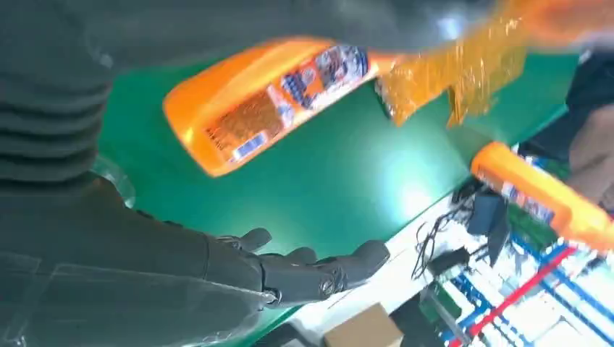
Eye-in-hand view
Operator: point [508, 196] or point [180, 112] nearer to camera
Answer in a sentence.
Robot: In the comparison between point [508, 196] and point [180, 112], the closer to the camera is point [180, 112].
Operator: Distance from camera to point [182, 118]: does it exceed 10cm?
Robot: yes
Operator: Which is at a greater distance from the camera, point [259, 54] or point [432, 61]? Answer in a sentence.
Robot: Of point [259, 54] and point [432, 61], the more remote from the camera is point [432, 61].
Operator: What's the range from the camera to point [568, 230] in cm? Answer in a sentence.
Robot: The photo places point [568, 230] at a depth of 52.0cm.
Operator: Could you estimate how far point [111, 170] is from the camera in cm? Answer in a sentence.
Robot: As far as I can tell, point [111, 170] is 29.5cm from the camera.
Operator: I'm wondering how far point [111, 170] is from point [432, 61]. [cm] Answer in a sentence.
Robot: Measured in 3D, the distance from point [432, 61] to point [111, 170] is 39.4cm.
